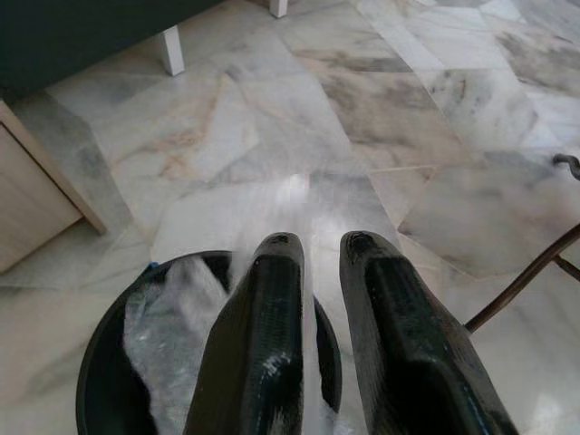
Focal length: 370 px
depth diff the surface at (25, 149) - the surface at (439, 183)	-44 cm
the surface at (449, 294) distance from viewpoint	81 cm
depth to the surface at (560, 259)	73 cm
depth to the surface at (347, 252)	9 cm
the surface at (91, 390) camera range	39 cm
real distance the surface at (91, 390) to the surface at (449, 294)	70 cm
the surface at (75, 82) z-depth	91 cm
